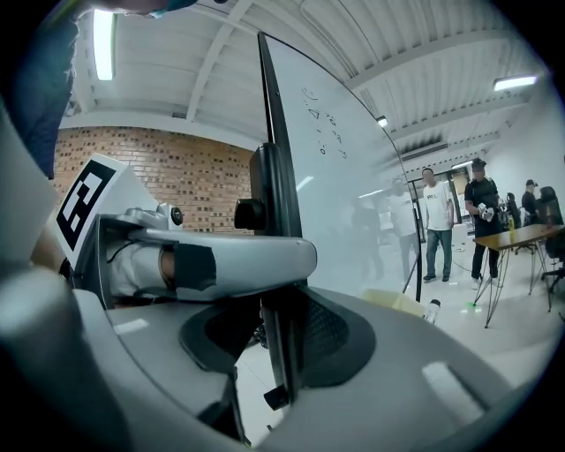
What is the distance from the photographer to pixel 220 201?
132.0 centimetres

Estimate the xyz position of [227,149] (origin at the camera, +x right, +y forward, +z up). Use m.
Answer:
(-0.682, 1.442, 0.893)

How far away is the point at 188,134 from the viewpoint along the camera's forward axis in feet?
3.747

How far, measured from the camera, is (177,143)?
1056mm

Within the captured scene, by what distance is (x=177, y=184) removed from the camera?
3.463 feet

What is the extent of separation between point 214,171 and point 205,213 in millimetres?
475

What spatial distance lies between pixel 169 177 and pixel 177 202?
0.264 meters

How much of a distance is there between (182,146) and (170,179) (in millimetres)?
409

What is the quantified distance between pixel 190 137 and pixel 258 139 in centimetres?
98.3

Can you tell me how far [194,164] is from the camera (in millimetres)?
1174

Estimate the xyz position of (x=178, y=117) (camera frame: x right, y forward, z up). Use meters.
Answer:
(-1.218, 1.066, 1.224)

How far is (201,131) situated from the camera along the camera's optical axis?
4.097 feet

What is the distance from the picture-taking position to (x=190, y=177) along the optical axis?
1.139m

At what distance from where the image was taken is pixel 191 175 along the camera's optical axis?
45.04 inches

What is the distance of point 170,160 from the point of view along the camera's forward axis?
3.329 feet

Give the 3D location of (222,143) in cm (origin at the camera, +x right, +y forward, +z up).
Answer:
(-74.6, 140.5, 96.8)
